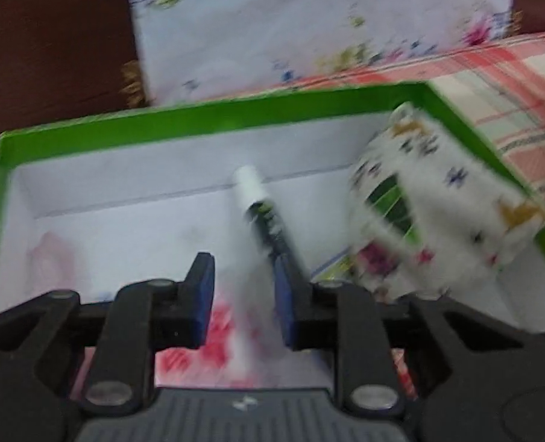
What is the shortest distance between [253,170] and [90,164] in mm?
101

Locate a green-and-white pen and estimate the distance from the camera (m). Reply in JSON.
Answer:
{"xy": [262, 220], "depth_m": 0.245}

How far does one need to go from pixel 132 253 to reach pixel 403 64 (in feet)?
1.115

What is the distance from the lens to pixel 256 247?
0.262 meters

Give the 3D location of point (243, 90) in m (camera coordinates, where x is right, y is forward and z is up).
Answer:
(-0.027, 0.402, 0.120)

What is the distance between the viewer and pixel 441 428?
57 mm

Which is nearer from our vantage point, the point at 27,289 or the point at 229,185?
the point at 27,289

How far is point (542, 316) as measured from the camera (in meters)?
0.209

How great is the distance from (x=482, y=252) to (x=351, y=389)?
0.509 feet

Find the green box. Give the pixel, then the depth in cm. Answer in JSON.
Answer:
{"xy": [193, 117], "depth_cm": 24.7}

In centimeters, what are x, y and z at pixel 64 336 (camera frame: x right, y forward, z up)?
(-4.0, 8.0, -2.4)

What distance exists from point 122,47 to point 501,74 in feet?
1.267

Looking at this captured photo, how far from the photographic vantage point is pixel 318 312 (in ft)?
0.336

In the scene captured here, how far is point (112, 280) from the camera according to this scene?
9.42 inches

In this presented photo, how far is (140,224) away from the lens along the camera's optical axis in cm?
26.8

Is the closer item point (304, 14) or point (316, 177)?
point (316, 177)

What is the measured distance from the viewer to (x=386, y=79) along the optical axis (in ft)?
1.366

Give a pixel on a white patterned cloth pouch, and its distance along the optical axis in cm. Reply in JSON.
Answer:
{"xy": [440, 220], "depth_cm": 20.6}

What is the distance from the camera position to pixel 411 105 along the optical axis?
278mm
